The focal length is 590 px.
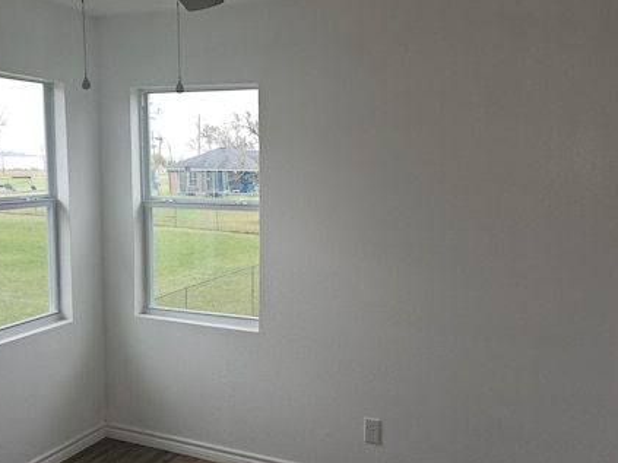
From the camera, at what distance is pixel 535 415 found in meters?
2.66

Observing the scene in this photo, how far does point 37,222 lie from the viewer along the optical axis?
318 cm

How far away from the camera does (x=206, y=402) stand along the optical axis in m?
3.32

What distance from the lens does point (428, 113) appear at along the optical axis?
2.72 m

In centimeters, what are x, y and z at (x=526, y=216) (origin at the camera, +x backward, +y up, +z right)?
(-260, 6, 96)

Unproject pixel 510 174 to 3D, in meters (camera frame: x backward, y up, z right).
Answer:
(-2.61, 0.25, 0.90)

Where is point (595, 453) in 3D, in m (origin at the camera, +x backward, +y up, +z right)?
(-2.57, -0.97, 1.25)

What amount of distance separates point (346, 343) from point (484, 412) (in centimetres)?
72

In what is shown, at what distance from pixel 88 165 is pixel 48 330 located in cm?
94

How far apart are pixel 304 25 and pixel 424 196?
3.40ft

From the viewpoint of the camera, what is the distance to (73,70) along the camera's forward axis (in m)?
3.20

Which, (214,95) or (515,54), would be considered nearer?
(515,54)

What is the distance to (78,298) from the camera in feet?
10.9

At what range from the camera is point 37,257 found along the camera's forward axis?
3192 millimetres

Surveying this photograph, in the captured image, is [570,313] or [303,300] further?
[303,300]

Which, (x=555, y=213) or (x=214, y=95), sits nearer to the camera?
(x=555, y=213)

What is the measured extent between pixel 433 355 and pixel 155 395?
1.67 meters

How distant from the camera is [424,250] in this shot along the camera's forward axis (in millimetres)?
2782

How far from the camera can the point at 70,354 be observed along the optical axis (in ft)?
10.8

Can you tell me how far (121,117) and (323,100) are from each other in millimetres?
1234

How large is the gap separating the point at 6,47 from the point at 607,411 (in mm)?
3220
